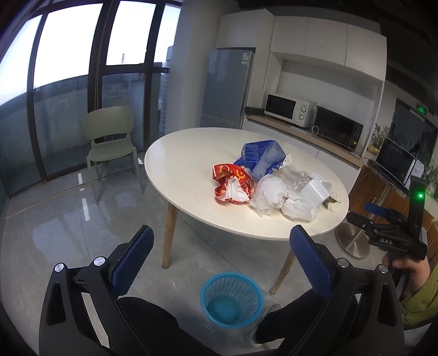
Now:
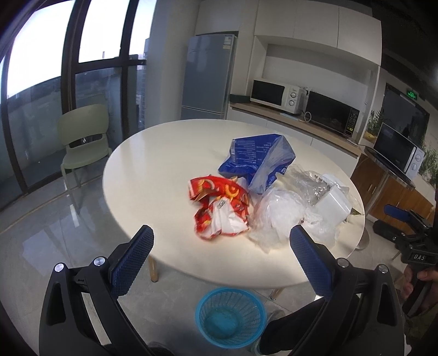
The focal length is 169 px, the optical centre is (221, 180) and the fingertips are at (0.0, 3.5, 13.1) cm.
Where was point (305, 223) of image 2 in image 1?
[289, 199]
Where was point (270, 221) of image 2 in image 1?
[262, 192]
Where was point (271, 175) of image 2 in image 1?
[269, 169]
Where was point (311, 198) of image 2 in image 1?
[297, 187]
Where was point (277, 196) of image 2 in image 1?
[269, 178]
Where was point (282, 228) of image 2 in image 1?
[270, 197]
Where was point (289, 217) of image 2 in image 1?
[275, 191]
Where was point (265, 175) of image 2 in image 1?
[264, 168]
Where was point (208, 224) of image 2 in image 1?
[223, 192]
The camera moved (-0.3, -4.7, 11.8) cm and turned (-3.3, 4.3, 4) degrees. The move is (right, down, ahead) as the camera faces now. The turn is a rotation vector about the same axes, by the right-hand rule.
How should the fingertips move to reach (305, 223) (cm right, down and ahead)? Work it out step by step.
Match in image 1: (289, 199)
Lens distortion: too large to triangulate
Estimated depth ≈ 20.3 cm
Right of the camera ≈ 11.4 cm
Down from the camera ≈ 5.8 cm
Offset = (right, down, depth) - fingertips = (11.4, 5.8, 20.3) - (0.0, 3.5, 13.1) = (11.4, 2.3, 7.2) cm
If I closed now, would that point be between the fingertips? no
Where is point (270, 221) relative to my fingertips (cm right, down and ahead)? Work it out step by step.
Match in image 1: (262, 192)
Lens distortion: small
Without the rotation = (262, 192) rotated by (3.3, -4.3, -4) degrees = (249, 180)
Parallax in y = 180 - 221 = -41 px
Pixels from centre = 180 - 180 = 0 px
Depth = (focal length × move down - pixels from centre × move ahead) / parallax = (169 × (-4.7) - 0 × 11.8) / (-41) = (-794.3 - 0) / (-41) = -794.3 / (-41) = 19.4 cm
Right of the camera ≈ 5.9 cm
Down from the camera ≈ 4.9 cm
Offset = (right, down, depth) - fingertips = (5.9, 4.9, 19.4) - (0.0, 3.5, 13.1) = (5.9, 1.4, 6.3) cm
If I closed now, would that point be between the fingertips? no
